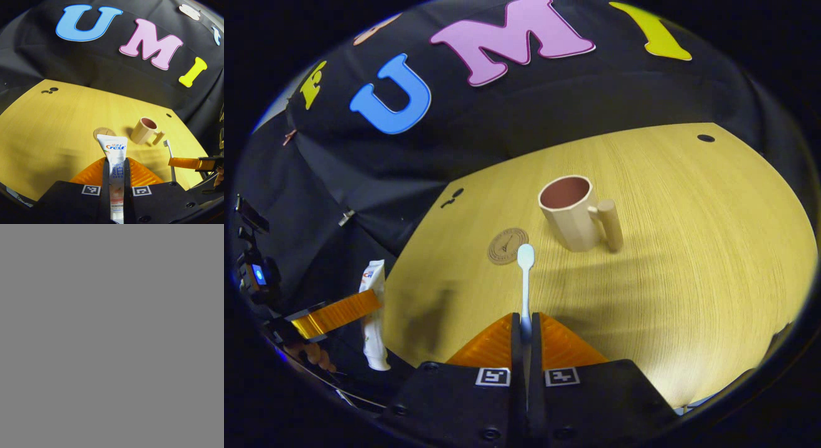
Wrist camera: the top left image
How far is the toothpaste at (115, 163) from where the picture was taken? [m] Answer in a sentence. -> Seen from the camera, the toothpaste at (115, 163) lies at a depth of 0.119 meters.
Pick the nearer of the spot at (94, 152) and the spot at (156, 105). Answer in a sentence. -> From the camera's viewpoint, the closer of the spot at (94, 152) and the spot at (156, 105) is the spot at (94, 152).
For this image, determine the depth of the spot at (171, 120). [m] Answer in a sentence. -> The spot at (171, 120) lies at roughly 0.695 meters from the camera.
Estimate depth: the spot at (64, 63). [m] Answer in a sentence. -> Looking through the camera, the spot at (64, 63) is about 0.522 meters away.
What's the depth to the spot at (182, 71)? [m] Answer in a sentence. -> Looking through the camera, the spot at (182, 71) is about 0.576 meters away.
Estimate, in the real 3D scene, the distance from the spot at (156, 105) to the toothpaste at (115, 163). [m] Answer in a sentence. -> The distance from the spot at (156, 105) to the toothpaste at (115, 163) is 0.787 meters.
How much distance lies between the spot at (94, 152) and the spot at (40, 169), point to point? [m] Answer in a sentence. -> A string stretched from the spot at (94, 152) to the spot at (40, 169) would measure 0.184 meters.
In the actual world, the spot at (202, 134) is how far from the spot at (182, 71)? [m] Answer in a sentence. -> The distance separating the spot at (202, 134) and the spot at (182, 71) is roughly 0.795 meters.
